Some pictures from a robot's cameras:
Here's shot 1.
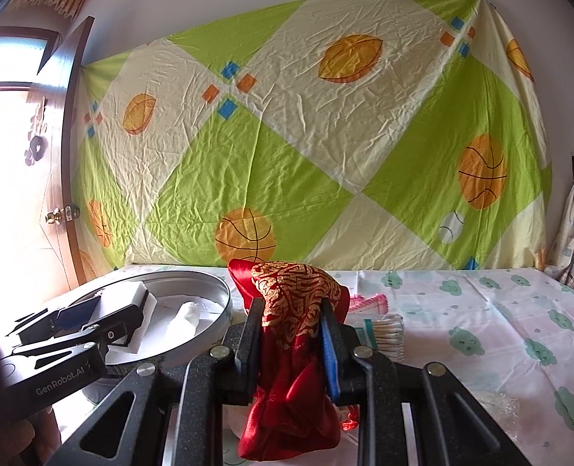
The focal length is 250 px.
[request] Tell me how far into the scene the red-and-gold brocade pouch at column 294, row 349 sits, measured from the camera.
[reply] 0.090 metres
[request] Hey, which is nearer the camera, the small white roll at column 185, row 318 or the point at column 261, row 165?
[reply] the small white roll at column 185, row 318
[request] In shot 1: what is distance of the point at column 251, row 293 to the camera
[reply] 0.126 metres
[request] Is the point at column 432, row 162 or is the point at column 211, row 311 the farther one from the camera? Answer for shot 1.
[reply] the point at column 432, row 162
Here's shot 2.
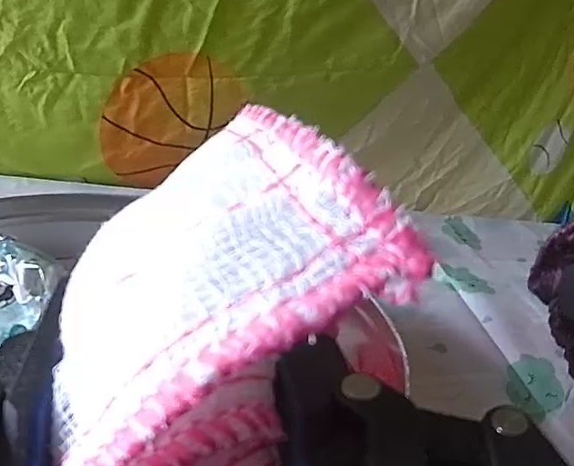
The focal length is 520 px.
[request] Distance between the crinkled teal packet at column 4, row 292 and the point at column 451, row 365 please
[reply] 0.267 metres
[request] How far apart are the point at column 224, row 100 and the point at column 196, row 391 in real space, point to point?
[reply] 0.426 metres
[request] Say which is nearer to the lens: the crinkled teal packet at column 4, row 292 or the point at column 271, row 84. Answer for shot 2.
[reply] the crinkled teal packet at column 4, row 292
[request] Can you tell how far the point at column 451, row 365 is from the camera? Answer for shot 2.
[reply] 0.318 metres
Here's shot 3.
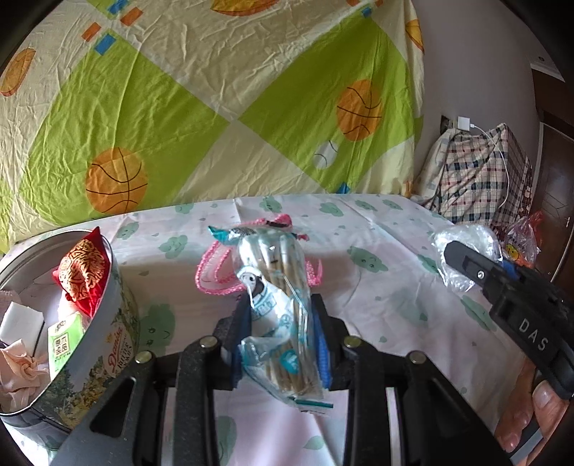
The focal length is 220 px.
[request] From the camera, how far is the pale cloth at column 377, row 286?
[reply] 0.238 metres
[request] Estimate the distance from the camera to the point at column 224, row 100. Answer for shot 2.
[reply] 0.468 metres
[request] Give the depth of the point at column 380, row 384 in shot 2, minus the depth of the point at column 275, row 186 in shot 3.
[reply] -0.384 metres
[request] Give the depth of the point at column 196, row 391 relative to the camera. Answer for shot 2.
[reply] 0.070 metres
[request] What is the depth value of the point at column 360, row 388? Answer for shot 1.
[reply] 0.063 metres
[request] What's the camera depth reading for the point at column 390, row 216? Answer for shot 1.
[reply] 0.471 metres
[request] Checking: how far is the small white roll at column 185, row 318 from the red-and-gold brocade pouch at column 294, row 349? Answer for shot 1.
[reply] 0.250 metres
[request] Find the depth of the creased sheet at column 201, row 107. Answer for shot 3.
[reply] 0.315 metres
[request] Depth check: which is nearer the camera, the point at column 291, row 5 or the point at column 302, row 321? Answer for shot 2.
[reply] the point at column 302, row 321
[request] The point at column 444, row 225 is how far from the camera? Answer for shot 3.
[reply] 0.406 metres
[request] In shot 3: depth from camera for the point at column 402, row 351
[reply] 0.160 metres
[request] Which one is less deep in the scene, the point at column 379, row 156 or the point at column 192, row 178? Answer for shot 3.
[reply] the point at column 192, row 178
